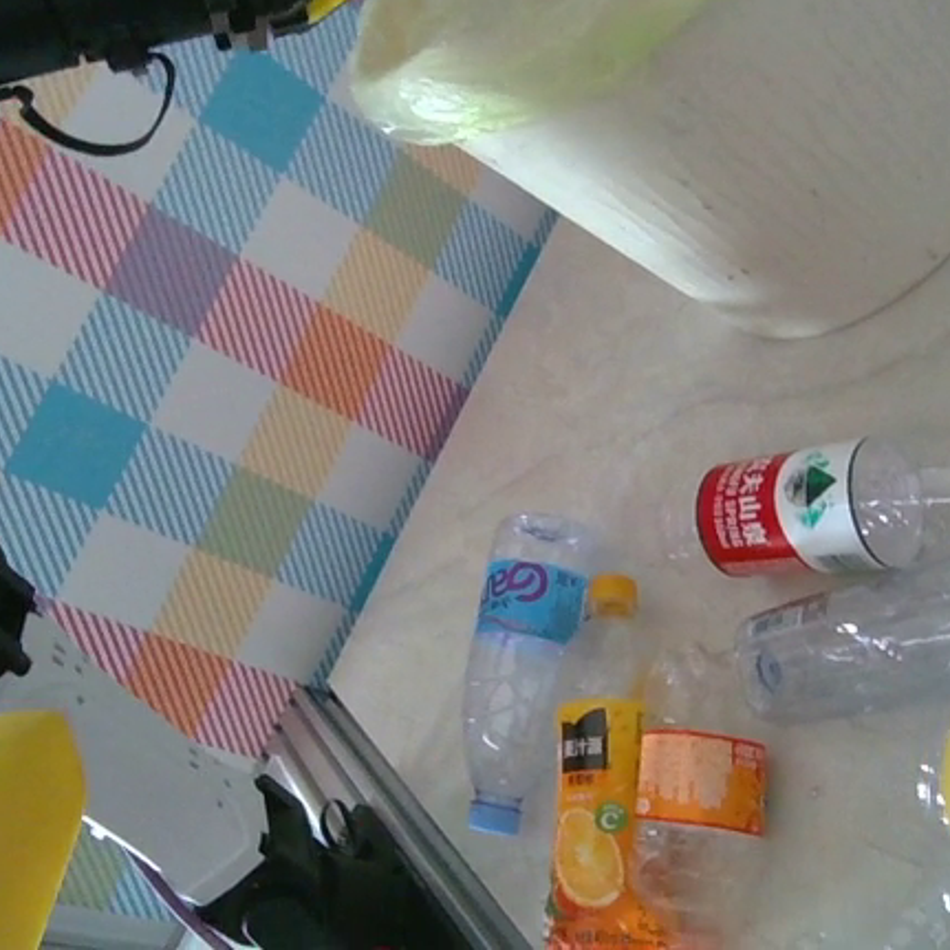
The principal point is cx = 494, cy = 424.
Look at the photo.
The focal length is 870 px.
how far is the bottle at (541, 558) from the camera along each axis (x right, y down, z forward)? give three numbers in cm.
[3.0, 8.7, 55.8]
